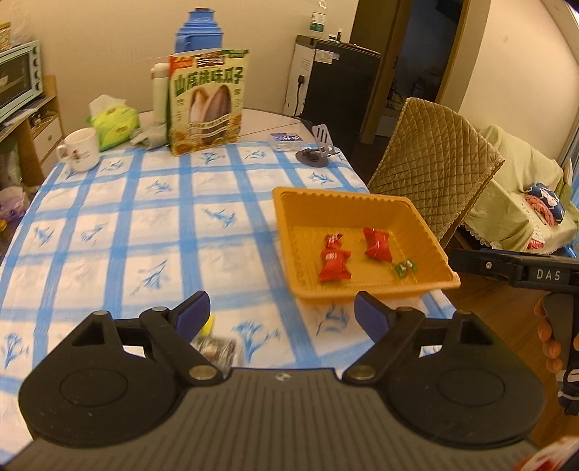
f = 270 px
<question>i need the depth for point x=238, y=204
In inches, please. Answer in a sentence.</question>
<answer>The distance from the camera to point x=238, y=204 is 19.6 inches.</answer>
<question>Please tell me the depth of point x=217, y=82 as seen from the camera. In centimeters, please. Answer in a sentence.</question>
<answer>In camera coordinates, point x=217, y=82 has a depth of 53.5 centimeters.</answer>
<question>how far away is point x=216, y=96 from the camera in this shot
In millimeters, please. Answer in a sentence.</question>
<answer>Relative to the camera, point x=216, y=96 sits at a depth of 556 millimeters.</answer>
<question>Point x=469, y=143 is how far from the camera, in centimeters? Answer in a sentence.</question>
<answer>In camera coordinates, point x=469, y=143 has a depth of 67.0 centimeters.</answer>
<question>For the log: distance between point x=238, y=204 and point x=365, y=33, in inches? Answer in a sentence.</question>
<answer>A straight line from point x=238, y=204 to point x=365, y=33 would be 107.6 inches long.</answer>
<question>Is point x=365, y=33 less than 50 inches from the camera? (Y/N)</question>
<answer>N</answer>
